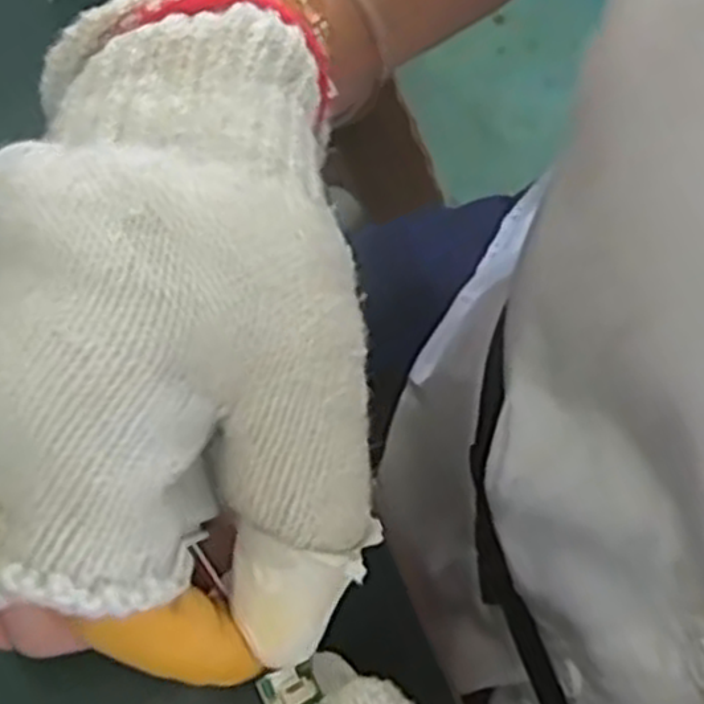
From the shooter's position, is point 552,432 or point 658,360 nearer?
point 658,360

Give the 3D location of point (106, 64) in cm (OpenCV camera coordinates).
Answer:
(-5.1, -5.9, 20.7)

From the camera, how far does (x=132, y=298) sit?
177 millimetres

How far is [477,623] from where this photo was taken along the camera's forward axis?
375 millimetres

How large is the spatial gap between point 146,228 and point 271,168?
0.03m

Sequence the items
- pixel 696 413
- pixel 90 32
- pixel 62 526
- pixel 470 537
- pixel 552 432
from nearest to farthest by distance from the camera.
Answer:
pixel 62 526 → pixel 696 413 → pixel 90 32 → pixel 552 432 → pixel 470 537

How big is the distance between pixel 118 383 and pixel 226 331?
0.87 inches

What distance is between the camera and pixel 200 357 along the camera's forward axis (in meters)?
0.18

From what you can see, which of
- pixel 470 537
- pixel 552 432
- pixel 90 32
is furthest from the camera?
pixel 470 537

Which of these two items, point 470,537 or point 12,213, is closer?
point 12,213

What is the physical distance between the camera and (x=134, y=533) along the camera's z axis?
0.17 m

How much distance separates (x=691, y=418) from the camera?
197 mm

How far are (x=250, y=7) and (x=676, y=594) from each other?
161 millimetres

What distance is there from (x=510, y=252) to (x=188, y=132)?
0.888 feet

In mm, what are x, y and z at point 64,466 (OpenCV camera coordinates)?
(-50, 20, 170)

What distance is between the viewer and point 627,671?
254mm

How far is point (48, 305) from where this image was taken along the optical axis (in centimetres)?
17.5

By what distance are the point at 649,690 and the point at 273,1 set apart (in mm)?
186

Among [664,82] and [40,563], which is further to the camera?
[664,82]

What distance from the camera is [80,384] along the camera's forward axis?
171 millimetres

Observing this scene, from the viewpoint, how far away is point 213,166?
0.19m

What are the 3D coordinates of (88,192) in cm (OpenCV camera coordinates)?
(-4.8, -2.9, 18.3)

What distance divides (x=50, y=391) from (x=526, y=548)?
0.15m
